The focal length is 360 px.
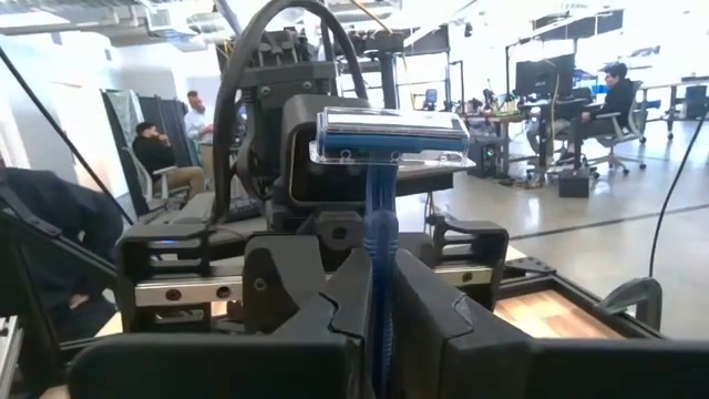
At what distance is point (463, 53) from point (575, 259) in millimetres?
3053

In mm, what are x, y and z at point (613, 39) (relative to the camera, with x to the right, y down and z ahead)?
(3097, -1913, 4207)

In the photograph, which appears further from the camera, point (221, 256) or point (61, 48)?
point (61, 48)

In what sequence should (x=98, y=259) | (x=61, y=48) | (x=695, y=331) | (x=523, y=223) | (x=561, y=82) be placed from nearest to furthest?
(x=98, y=259)
(x=695, y=331)
(x=523, y=223)
(x=561, y=82)
(x=61, y=48)

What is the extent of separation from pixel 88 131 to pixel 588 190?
569.3 centimetres

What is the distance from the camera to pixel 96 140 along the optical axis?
168.86 inches

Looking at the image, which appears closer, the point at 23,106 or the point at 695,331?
the point at 695,331

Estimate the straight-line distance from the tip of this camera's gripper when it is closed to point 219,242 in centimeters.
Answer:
9.0

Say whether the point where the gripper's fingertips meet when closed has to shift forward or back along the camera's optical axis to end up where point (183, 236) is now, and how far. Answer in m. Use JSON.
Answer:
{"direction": "forward", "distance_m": 0.041}

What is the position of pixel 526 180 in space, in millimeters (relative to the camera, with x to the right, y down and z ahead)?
(2072, -249, 4231)

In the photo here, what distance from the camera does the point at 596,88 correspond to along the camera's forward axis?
13.305 feet

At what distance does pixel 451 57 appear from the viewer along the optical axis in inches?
177.99

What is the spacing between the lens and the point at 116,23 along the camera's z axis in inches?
165.42

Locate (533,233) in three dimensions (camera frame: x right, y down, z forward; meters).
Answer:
(1.485, 0.262, 2.920)

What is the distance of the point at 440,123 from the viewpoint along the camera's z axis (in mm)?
94

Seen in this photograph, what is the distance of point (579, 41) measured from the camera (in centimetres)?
424.5

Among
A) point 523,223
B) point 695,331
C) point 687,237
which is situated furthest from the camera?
point 523,223

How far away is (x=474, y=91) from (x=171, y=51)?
3844 mm

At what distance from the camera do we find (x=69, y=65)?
412.0 centimetres

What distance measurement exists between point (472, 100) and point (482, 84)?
0.714ft

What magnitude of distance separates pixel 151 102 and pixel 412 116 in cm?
480.5

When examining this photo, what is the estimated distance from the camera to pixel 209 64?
15.142 ft

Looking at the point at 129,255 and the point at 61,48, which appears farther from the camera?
the point at 61,48

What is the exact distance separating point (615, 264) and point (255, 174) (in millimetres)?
2749

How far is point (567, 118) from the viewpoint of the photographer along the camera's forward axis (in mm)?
3931

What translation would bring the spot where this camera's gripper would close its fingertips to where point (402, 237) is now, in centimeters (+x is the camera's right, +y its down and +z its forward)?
(1.3, -0.2, 5.8)

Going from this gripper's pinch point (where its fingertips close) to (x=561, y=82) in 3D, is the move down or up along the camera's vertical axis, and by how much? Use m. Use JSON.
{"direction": "up", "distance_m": 1.270}
